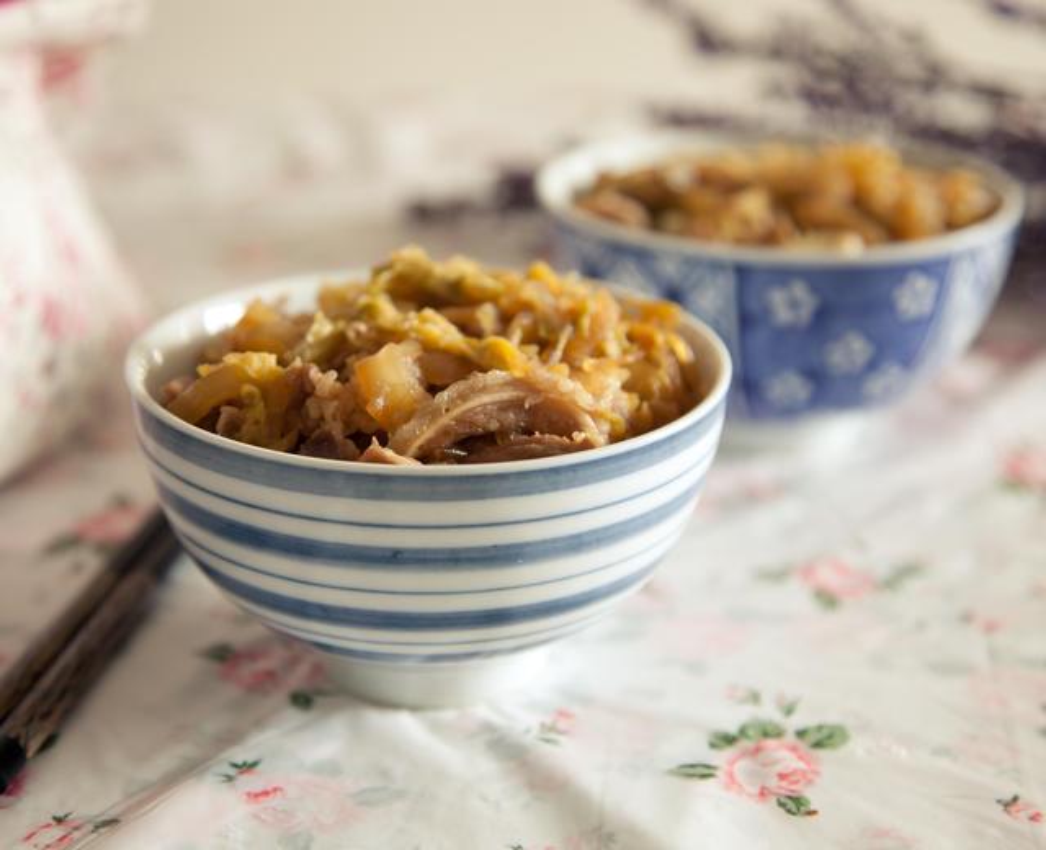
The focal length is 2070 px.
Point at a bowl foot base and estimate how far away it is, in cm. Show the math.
Pixel: (437, 679)
Opposite edges: (334, 682), (540, 675)
Apparent size = √((540 − 334)² + (682 − 675)²) = 206 px
Real size ≈ 4.2 cm
Depth = focal length × real size / apparent size = 2070 × 4.2 / 206 = 42.2 cm
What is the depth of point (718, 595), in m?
0.470
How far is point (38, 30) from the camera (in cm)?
50.6
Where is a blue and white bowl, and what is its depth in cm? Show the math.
Pixel: (420, 530)
Opposite edges: (160, 501), (661, 554)
Apparent size = √((661 − 160)² + (554 − 501)²) = 504 px
Real size ≈ 9.4 cm
Depth = focal length × real size / apparent size = 2070 × 9.4 / 504 = 38.6 cm
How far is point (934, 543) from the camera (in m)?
0.497
